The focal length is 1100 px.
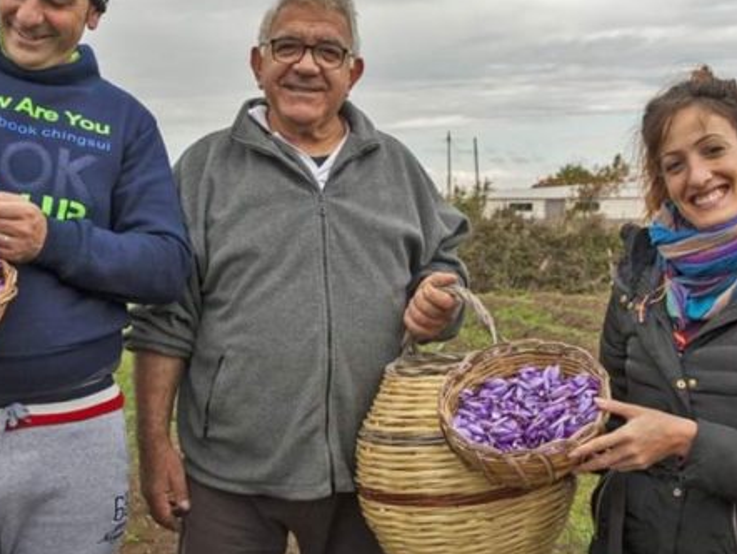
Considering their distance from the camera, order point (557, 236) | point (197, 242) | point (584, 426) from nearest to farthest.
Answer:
point (584, 426) → point (197, 242) → point (557, 236)

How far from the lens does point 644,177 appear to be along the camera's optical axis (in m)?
2.35

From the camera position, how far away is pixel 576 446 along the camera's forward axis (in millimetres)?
2053

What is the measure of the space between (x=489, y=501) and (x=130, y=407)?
561 cm

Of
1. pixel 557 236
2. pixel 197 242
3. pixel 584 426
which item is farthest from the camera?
pixel 557 236

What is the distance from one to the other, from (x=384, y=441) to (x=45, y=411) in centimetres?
69

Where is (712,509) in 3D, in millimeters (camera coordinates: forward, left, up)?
(2100, -645, -436)

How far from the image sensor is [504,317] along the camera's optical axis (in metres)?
13.0

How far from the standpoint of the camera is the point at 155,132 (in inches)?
95.0

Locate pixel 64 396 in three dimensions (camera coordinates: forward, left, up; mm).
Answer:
(2202, 613, -240)

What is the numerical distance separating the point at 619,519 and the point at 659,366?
1.08 ft

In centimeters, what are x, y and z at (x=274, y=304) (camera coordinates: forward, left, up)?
(253, 22, -6)

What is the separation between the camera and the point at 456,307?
252 centimetres

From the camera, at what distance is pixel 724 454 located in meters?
1.99

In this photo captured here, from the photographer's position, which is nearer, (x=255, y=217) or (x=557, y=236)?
(x=255, y=217)

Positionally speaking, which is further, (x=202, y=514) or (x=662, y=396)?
(x=202, y=514)

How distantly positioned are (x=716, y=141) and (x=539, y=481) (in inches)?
29.3

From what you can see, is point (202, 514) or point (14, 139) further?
point (202, 514)

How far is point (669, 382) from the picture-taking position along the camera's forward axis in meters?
2.17

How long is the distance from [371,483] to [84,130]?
0.95m

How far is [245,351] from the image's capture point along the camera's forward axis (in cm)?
252

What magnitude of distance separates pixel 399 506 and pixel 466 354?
351 millimetres

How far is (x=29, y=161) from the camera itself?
2.17 m
